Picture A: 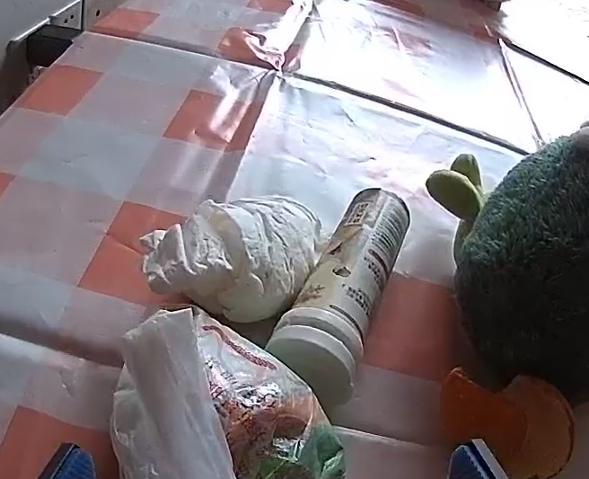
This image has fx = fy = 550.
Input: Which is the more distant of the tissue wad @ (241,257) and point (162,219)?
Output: I think point (162,219).
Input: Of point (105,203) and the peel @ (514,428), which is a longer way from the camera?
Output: Point (105,203) is further.
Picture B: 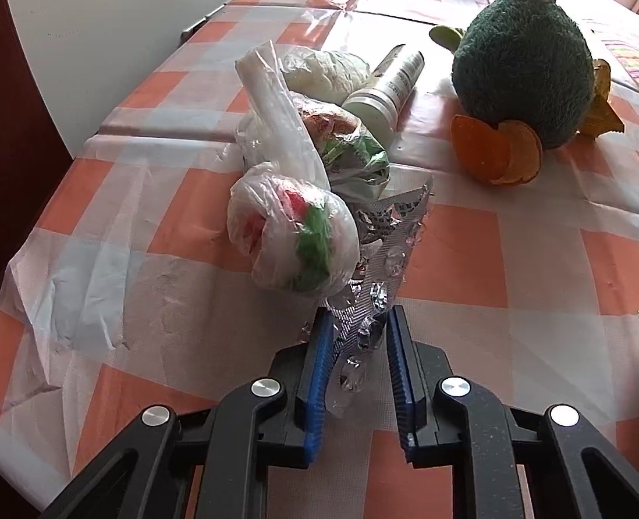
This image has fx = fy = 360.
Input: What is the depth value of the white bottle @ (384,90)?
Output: Close to 18.2 cm.
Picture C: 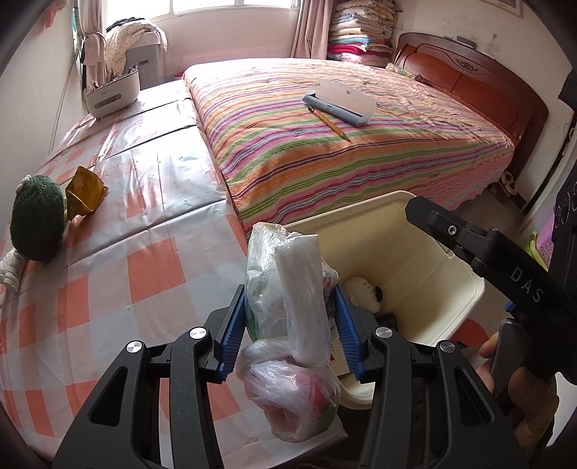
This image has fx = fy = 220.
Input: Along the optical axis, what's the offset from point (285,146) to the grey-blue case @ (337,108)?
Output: by 7.7 cm
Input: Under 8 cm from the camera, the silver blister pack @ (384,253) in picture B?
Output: nope
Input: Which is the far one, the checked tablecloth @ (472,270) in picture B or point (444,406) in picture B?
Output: The checked tablecloth @ (472,270) in picture B is the more distant one.
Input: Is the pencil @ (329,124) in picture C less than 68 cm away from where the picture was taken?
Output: yep
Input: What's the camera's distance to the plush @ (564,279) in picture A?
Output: That's 16.9 cm.
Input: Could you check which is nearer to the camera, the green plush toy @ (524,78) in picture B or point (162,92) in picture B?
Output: The green plush toy @ (524,78) in picture B is closer to the camera.
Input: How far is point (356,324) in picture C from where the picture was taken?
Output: I'd estimate 8.3 cm.
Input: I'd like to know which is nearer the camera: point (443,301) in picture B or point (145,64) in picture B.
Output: Point (443,301) in picture B is nearer.
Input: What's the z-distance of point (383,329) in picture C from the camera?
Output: That's 7.6 cm.
